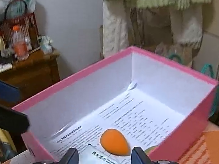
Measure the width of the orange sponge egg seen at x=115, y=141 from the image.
0.055 m
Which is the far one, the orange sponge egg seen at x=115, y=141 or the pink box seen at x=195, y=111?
the orange sponge egg
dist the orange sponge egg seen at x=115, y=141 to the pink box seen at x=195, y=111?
0.139 m
